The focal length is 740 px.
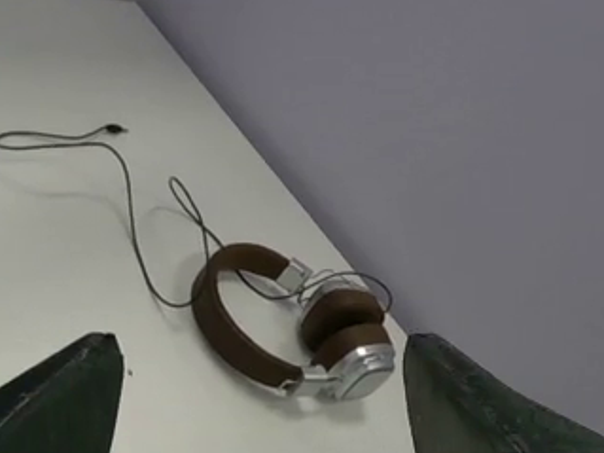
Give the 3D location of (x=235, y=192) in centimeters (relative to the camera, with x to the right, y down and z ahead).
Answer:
(-7.4, -3.7, 82.2)

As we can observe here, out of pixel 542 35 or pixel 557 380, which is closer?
pixel 542 35

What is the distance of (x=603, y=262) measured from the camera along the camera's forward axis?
0.784 metres

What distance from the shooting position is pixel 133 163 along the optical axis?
72.6 cm

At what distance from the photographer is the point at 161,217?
2.295 ft

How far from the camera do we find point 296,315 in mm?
742

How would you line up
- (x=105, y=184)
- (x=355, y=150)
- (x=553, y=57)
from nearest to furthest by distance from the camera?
(x=105, y=184)
(x=553, y=57)
(x=355, y=150)

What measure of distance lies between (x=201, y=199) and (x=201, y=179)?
0.115ft

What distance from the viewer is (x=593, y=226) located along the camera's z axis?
2.564ft

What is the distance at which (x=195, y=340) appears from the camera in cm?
61.5

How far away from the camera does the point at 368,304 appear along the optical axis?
0.707m

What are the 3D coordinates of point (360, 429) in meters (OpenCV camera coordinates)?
(0.055, 0.191, 0.689)

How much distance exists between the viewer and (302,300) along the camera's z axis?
74.6 cm

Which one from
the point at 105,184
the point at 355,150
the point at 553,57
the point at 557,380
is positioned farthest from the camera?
the point at 355,150

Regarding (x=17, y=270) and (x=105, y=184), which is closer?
(x=17, y=270)

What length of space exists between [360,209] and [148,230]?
0.309 m

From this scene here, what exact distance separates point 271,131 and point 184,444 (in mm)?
490

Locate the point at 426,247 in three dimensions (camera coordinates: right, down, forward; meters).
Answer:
(0.145, 0.025, 0.869)

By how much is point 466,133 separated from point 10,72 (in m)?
0.474

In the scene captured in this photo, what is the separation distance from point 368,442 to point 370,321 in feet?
0.373

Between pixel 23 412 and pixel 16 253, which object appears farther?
pixel 16 253

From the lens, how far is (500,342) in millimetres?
849

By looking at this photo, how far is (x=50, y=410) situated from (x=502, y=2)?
30.15 inches
